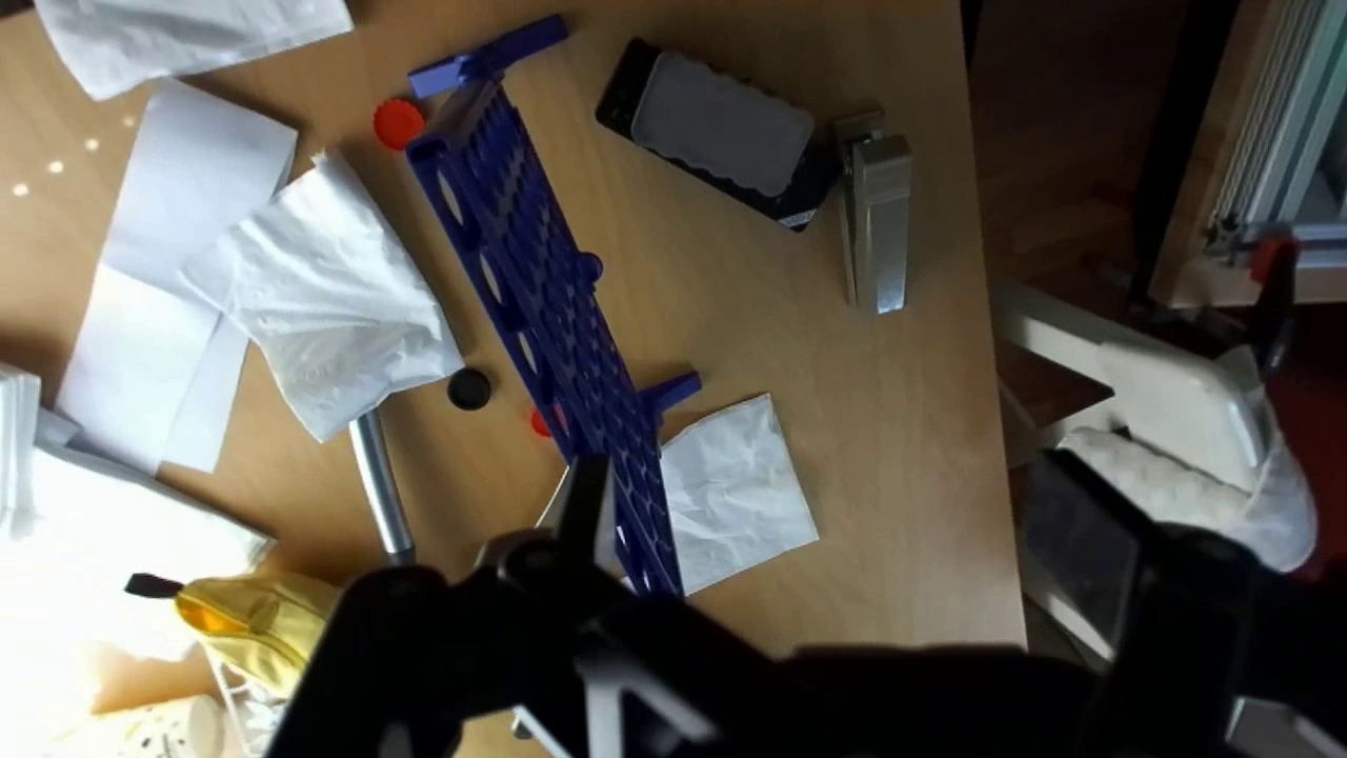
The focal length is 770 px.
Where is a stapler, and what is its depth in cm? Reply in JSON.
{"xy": [880, 220], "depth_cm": 50.1}
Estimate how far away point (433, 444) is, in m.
0.598
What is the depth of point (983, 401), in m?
0.643
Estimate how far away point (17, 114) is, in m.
0.455
